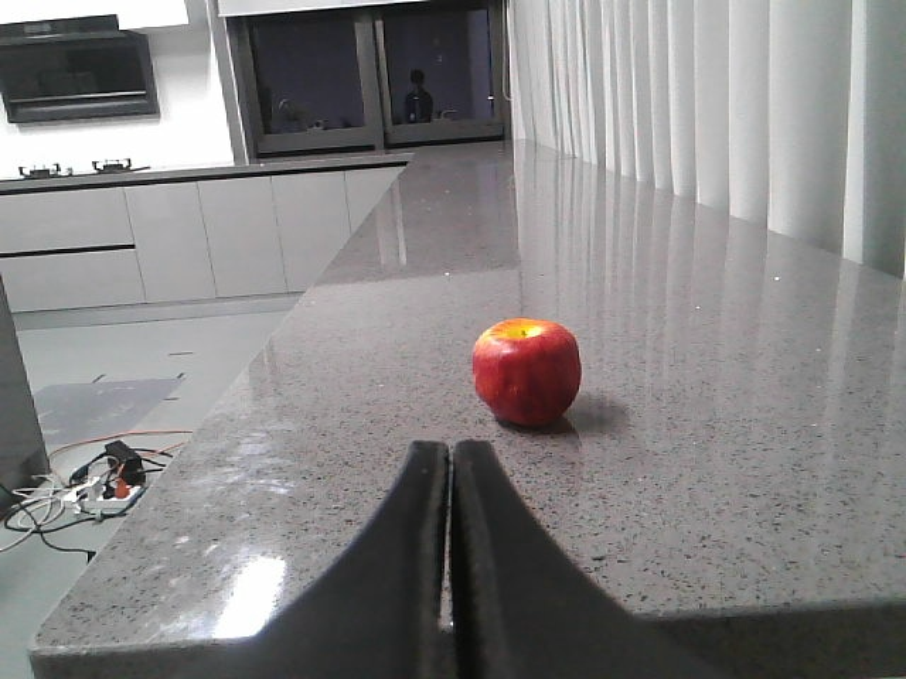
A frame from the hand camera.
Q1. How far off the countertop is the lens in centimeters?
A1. 20.3 centimetres

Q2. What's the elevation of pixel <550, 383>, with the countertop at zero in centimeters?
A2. 3.6 centimetres

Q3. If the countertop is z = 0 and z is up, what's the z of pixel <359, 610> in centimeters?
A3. 15.5 centimetres

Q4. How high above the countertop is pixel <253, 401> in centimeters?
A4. 0.0 centimetres

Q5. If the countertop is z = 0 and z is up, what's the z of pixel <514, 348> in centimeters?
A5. 5.9 centimetres

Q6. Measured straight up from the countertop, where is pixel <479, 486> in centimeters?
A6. 14.9 centimetres

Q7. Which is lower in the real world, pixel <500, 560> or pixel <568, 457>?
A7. pixel <568, 457>

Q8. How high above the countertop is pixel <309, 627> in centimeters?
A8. 15.6 centimetres

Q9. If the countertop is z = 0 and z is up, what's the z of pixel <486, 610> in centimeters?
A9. 15.3 centimetres

